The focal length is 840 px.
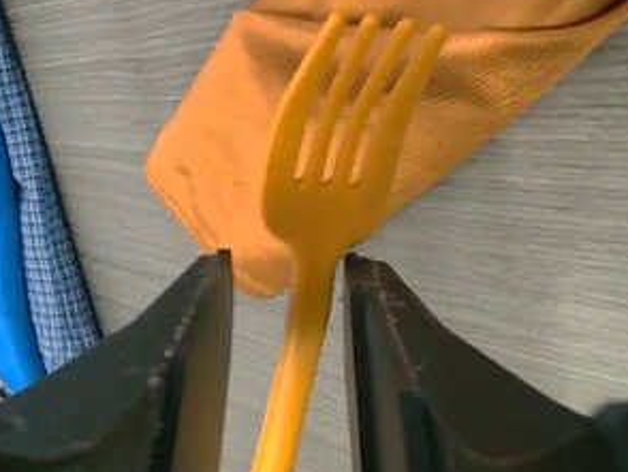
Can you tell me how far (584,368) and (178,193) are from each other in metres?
0.169

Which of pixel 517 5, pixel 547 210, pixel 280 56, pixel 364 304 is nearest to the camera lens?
pixel 364 304

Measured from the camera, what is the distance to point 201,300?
0.116 metres

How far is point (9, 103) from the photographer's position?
0.460 meters

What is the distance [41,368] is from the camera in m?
0.526

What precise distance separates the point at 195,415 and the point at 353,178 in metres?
0.077

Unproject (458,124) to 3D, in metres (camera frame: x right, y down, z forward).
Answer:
(0.039, -0.031, 0.228)

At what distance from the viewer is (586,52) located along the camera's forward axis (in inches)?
7.83

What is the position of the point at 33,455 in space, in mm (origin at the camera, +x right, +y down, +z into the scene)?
(-14, 11, 43)

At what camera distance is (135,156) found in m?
0.408

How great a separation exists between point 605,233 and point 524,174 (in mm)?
28

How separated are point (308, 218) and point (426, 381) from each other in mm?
73

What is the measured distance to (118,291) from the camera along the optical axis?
0.481 metres

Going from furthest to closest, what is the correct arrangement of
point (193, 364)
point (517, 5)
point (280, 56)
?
point (280, 56)
point (517, 5)
point (193, 364)

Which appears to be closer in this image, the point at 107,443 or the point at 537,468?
the point at 537,468

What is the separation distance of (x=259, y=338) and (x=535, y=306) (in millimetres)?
160

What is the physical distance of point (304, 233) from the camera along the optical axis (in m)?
0.158

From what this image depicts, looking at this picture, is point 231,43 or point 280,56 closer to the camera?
point 280,56

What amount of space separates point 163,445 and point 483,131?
167mm

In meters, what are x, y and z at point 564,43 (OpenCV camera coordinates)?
(0.058, -0.045, 0.192)

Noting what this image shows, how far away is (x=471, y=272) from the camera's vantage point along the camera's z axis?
27.2 cm

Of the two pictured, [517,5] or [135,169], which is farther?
[135,169]

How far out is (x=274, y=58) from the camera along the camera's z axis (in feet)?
0.873
